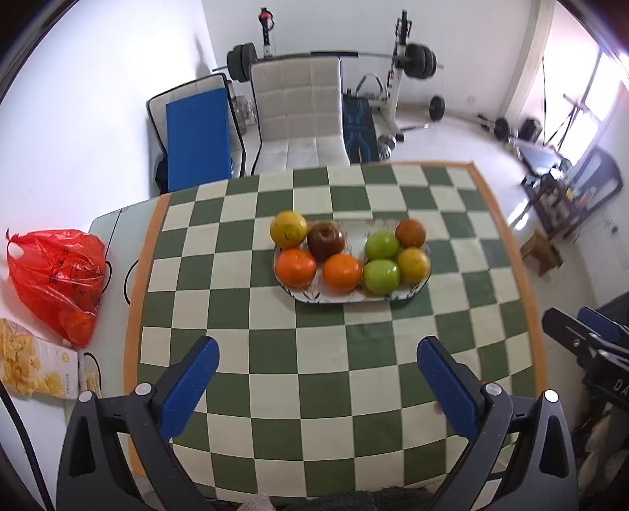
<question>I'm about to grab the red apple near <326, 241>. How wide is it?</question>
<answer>Close to 6.0 cm.</answer>
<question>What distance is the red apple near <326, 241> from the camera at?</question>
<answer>Roughly 37.4 cm.</answer>
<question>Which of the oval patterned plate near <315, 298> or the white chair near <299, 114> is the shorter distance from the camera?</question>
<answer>The oval patterned plate is in front.</answer>
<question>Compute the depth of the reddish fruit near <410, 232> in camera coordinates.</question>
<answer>37.3 cm from the camera.</answer>
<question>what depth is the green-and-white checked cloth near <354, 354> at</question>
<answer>About 35.6 cm from the camera.</answer>
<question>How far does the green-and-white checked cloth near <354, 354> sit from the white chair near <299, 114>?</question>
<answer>The distance is about 102.7 cm.</answer>
